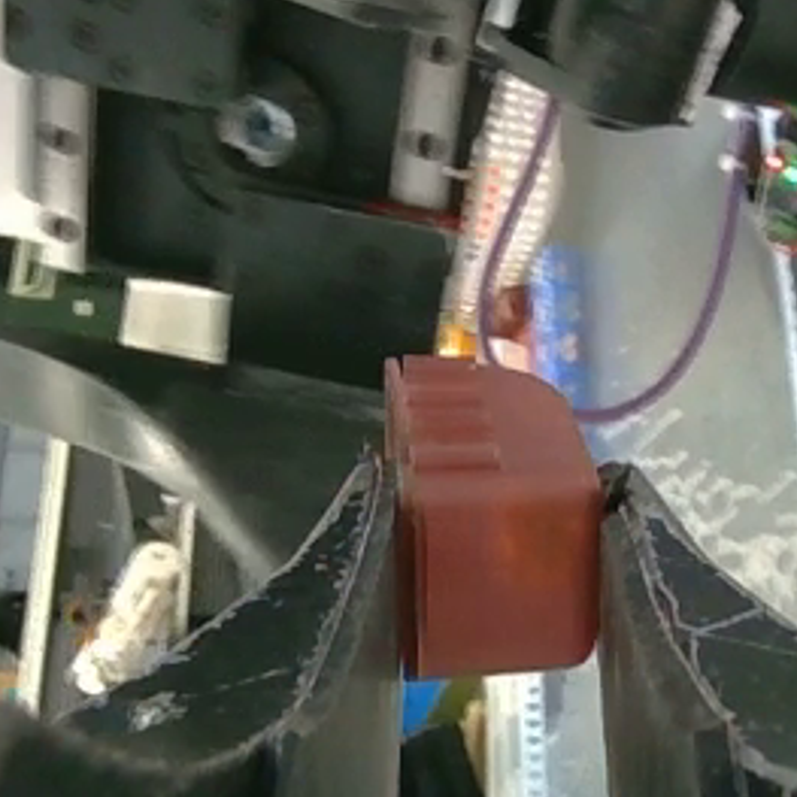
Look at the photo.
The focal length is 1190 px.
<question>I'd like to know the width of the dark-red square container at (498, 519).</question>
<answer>2.2 cm</answer>
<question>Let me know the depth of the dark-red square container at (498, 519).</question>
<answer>12.5 cm</answer>
